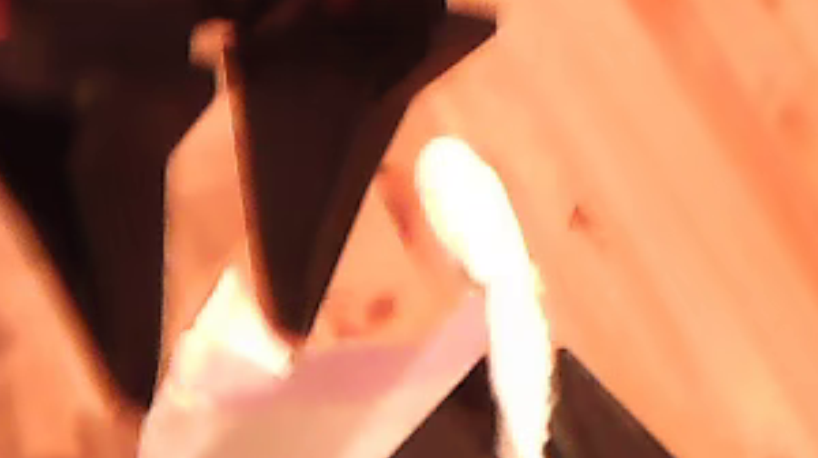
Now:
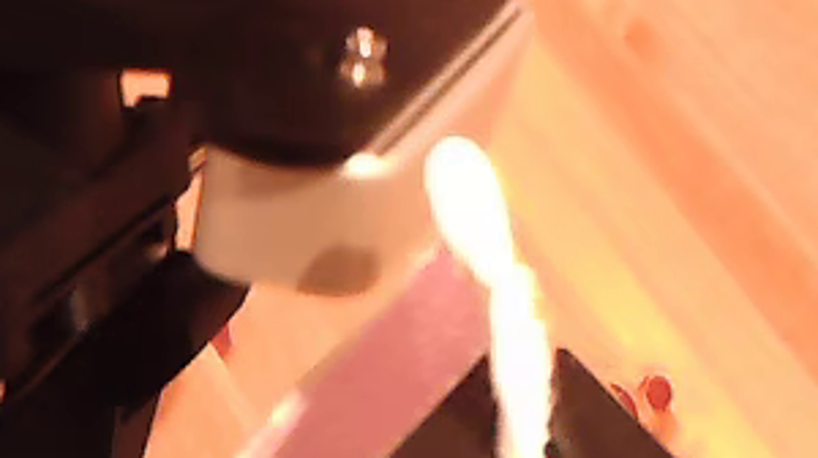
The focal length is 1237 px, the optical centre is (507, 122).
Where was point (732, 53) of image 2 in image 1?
out of view
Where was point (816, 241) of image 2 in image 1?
out of view
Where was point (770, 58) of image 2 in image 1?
out of view
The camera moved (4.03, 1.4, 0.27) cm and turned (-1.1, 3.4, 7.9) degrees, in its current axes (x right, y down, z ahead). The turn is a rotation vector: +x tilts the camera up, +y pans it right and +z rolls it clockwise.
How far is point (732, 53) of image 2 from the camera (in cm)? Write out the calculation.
In image 1: out of view, so can't triangulate
Depth by eye ≈ 70.2 cm
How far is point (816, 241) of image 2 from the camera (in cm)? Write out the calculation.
In image 1: out of view, so can't triangulate
Depth by eye ≈ 63.5 cm
